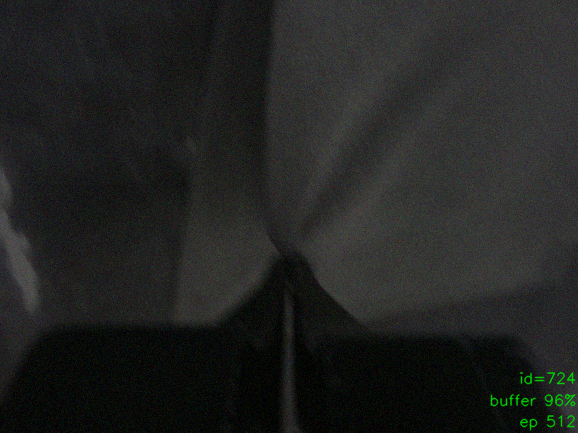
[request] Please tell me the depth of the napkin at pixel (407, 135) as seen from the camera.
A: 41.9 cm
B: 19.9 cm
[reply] B
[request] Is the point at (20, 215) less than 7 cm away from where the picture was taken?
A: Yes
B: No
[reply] B
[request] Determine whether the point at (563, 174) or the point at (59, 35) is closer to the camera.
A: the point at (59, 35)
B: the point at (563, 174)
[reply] A
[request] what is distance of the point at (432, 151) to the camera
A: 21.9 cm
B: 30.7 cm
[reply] A
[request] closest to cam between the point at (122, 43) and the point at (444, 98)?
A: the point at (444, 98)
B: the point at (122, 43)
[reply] B
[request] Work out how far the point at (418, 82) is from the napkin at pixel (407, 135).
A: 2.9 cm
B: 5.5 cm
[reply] A
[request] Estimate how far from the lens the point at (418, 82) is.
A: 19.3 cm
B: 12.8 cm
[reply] A
